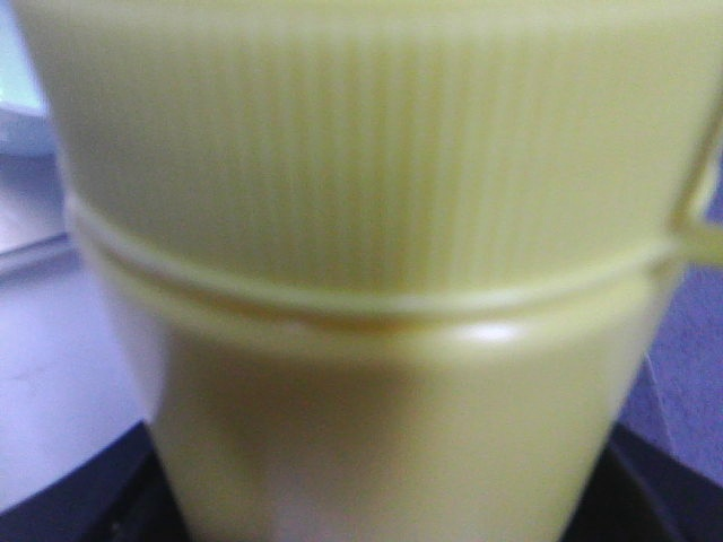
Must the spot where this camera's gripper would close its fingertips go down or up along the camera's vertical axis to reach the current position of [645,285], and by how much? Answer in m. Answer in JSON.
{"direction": "up", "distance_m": 0.027}

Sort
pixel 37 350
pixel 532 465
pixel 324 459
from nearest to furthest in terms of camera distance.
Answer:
pixel 324 459, pixel 532 465, pixel 37 350

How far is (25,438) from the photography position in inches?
8.58

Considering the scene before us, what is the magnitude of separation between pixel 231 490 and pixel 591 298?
5.7cm

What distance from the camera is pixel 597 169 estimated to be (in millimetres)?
73

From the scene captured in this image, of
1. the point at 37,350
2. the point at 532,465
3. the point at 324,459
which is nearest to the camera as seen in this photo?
the point at 324,459

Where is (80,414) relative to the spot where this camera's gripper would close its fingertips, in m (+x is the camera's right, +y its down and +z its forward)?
(-0.117, 0.032, 0.114)

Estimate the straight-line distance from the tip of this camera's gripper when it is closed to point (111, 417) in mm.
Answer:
165

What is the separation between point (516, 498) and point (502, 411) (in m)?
0.010

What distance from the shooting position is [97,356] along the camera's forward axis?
235mm

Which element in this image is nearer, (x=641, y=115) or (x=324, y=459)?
(x=324, y=459)

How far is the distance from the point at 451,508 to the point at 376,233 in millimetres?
32

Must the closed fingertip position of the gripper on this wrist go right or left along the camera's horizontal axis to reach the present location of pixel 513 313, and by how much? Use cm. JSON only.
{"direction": "right", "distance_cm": 2.0}

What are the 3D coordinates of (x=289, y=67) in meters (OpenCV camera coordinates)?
(-0.007, -0.019, 0.055)

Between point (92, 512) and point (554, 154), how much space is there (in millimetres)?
65

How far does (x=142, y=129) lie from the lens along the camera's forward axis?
0.060 meters

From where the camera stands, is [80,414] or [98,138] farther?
[80,414]

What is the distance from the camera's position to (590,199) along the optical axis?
7.6 centimetres

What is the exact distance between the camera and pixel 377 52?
55 millimetres

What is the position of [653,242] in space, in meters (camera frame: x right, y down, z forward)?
(0.052, -0.003, 0.099)

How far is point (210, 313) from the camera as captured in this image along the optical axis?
64 millimetres

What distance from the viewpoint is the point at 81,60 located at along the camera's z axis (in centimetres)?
6.3

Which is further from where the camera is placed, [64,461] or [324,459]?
[64,461]

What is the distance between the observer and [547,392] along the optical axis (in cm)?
7.5

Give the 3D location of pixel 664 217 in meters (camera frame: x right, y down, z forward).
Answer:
(0.054, -0.007, 0.099)

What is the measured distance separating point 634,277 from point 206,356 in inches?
2.87

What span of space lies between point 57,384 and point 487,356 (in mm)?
210
